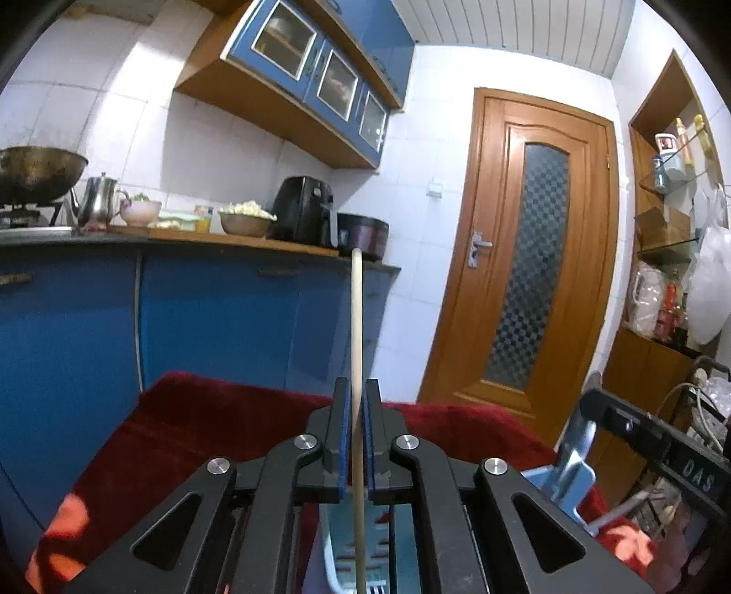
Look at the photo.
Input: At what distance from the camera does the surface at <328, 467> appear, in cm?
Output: Approximately 7.3 cm
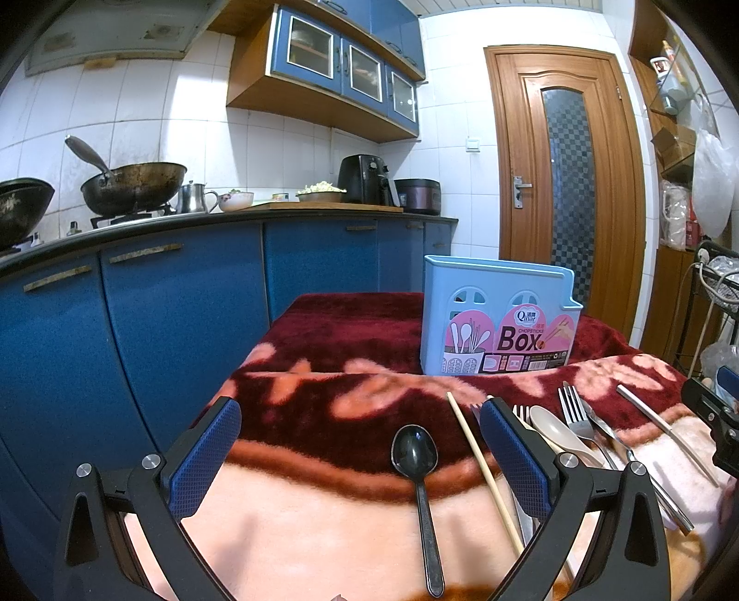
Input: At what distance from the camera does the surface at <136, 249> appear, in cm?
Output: Approximately 39.1 cm
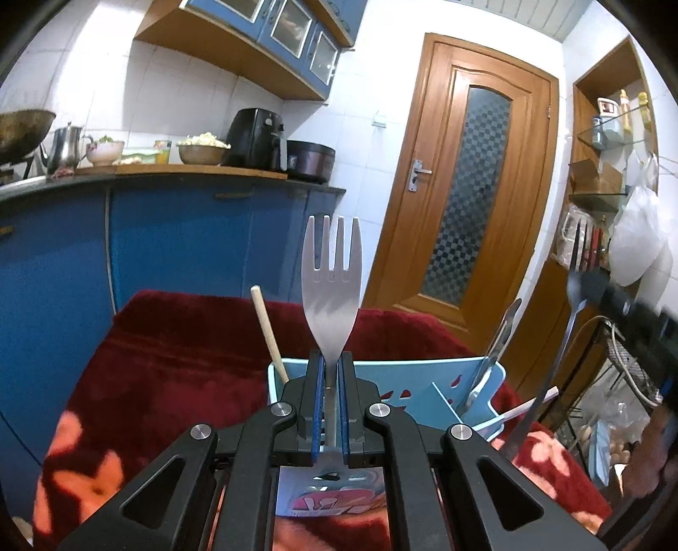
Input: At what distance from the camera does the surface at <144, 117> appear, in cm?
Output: Approximately 61.9 cm
